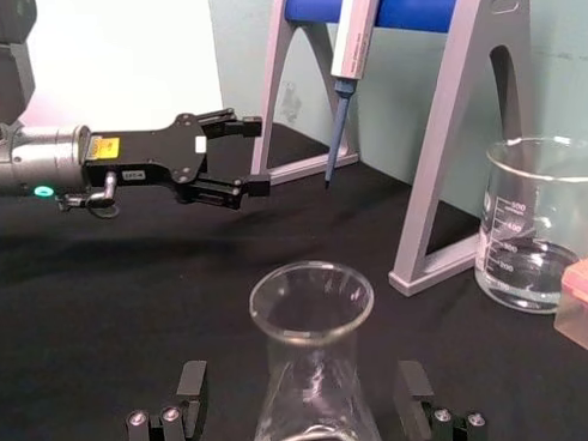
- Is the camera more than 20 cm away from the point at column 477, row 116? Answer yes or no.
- yes
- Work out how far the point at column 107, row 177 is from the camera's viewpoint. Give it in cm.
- Looks like 37.4 cm.
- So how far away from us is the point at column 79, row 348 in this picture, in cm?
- I'd say 36.7 cm.
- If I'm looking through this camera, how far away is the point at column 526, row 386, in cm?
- Depth: 31.2 cm.
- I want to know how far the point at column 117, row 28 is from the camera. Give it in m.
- Around 0.988 m.
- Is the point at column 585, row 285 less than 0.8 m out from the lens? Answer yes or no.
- yes
